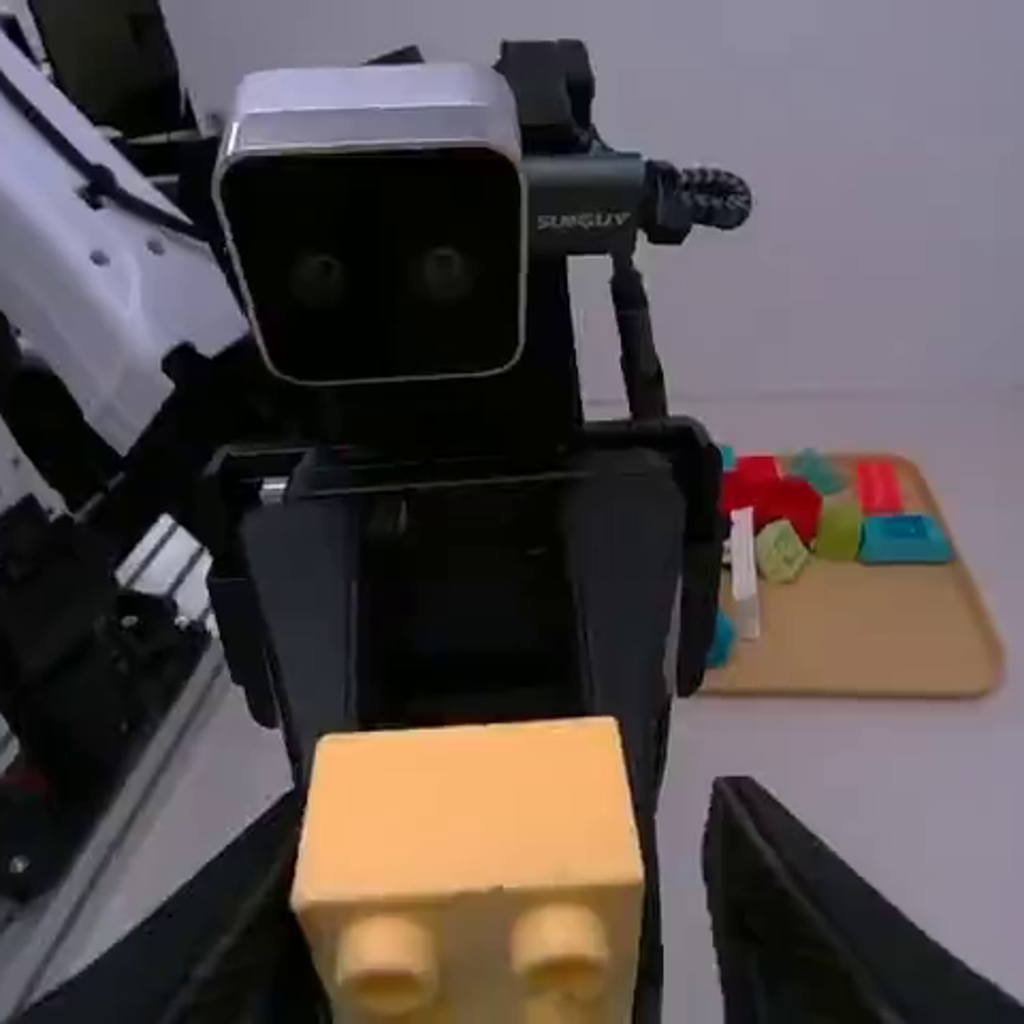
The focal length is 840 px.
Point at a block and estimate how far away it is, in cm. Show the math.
Position in the image: (470, 875)
Endpoints: (297, 870), (643, 870)
Apparent span = 643 − 297 = 346 px
True span ≈ 3.1 cm
Distance = focal length × true span / apparent span = 840 × 3.1 / 346 = 7.5 cm
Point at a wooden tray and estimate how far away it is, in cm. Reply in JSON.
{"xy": [850, 630], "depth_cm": 55.6}
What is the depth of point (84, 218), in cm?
25.8
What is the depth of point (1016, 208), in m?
0.697
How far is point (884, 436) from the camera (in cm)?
74.6
